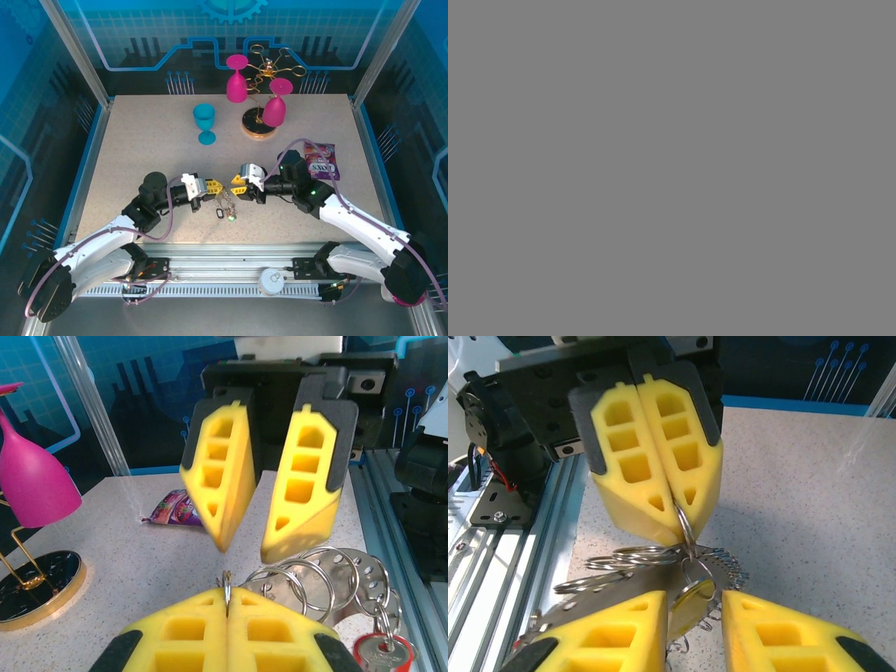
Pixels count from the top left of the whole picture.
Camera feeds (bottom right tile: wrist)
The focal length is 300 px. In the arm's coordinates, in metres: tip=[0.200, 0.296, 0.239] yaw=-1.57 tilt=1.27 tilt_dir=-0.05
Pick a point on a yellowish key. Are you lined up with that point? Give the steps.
Yellowish key: pixel (696, 602)
Spot straight below the gripper: (683, 639)
Gap right in the picture ≈ 0.003 m
Gap up in the picture ≈ 0.009 m
Picture right, in the arm's axes = (cos(yaw), sin(yaw)) = (cos(-1.57), sin(-1.57)) = (0.001, -1.000)
Picture up, in the arm's axes = (-sin(yaw), cos(yaw)) = (1.000, 0.001)
Move = gap right × picture right + gap up × picture up = 0.003 × (0.001, -1.000) + 0.009 × (1.000, 0.001) = (0.009, -0.003) m
Target = tip + move = (0.200, 0.296) + (0.009, -0.003) = (0.209, 0.293) m
Distance to move = √(0.009² + (-0.003)²) = 0.009 m
Lined up (within 0.02 m)? 0.009 < 0.02, so yes
